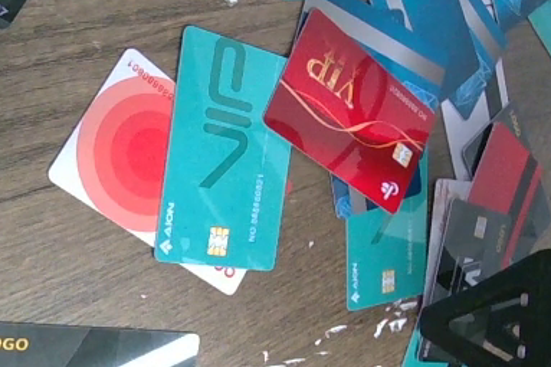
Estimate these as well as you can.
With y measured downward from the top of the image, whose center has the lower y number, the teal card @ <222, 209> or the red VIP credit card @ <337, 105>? the red VIP credit card
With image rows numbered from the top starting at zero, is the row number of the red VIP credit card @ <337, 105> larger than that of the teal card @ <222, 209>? no
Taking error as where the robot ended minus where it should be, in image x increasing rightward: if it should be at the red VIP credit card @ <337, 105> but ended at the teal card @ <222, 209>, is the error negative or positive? negative
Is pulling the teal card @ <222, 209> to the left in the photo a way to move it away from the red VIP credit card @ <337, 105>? yes
